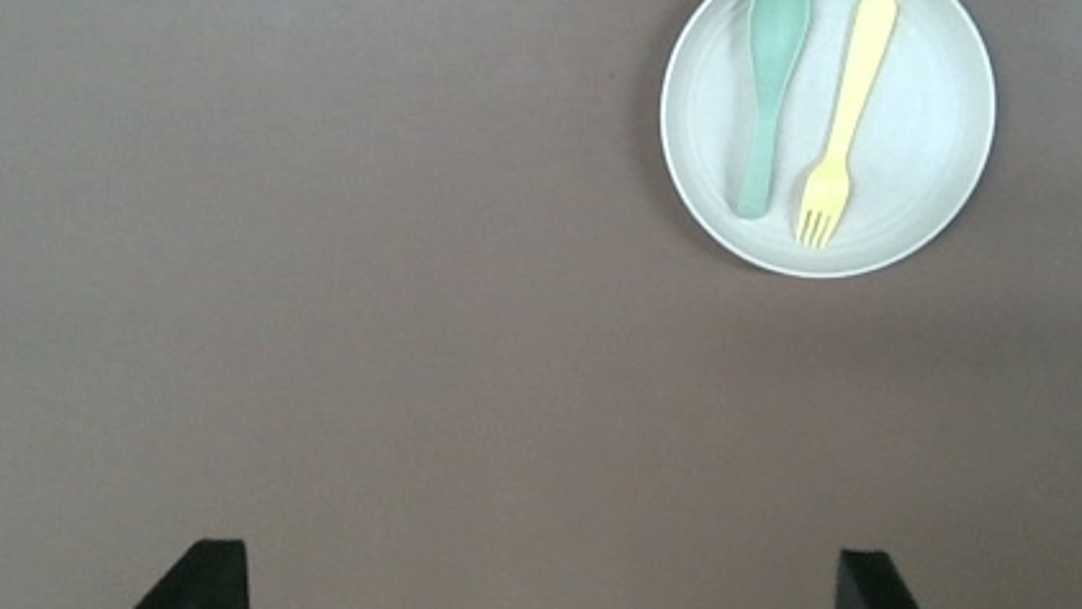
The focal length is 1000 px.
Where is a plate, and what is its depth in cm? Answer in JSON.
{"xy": [828, 111], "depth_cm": 61.9}
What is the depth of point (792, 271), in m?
0.62
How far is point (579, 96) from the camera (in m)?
0.62
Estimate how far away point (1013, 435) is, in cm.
65.3
